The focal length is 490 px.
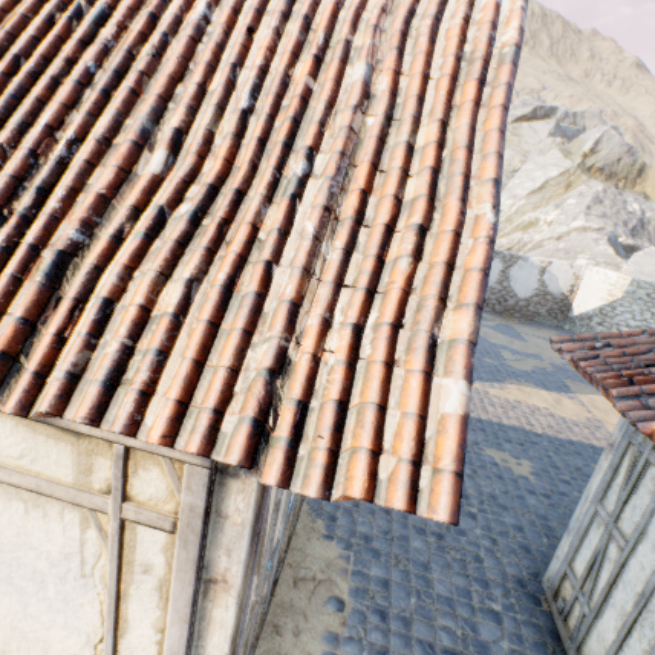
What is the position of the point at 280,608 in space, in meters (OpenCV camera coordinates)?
(-0.50, 3.01, 4.91)

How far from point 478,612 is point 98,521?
4.82 metres

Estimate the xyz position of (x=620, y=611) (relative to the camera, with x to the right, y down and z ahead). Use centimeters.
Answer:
(277, 272, 463)

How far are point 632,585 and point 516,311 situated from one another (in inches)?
880

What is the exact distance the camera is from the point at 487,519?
7.43 meters

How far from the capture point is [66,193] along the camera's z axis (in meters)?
2.86

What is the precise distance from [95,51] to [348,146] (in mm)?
1959

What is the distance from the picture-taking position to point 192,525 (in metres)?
2.35

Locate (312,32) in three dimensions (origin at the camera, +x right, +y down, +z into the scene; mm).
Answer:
(-127, -2098, 3791)

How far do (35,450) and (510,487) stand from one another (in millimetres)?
8023

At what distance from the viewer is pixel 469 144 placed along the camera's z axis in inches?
125

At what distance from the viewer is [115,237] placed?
9.01 ft

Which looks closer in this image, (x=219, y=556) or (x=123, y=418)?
(x=123, y=418)

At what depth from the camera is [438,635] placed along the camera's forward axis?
505 centimetres

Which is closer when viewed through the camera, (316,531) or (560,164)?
(316,531)

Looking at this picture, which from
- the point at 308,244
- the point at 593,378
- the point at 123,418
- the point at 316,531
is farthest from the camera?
the point at 316,531

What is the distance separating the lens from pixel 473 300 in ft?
8.46

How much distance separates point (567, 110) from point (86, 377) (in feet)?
216

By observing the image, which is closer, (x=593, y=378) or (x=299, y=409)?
(x=299, y=409)

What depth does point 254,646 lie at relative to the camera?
4.24 metres

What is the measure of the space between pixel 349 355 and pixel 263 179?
1238 millimetres

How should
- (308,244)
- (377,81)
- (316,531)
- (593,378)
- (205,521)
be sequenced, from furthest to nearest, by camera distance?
(316,531), (593,378), (377,81), (308,244), (205,521)

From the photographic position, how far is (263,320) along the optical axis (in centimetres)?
253
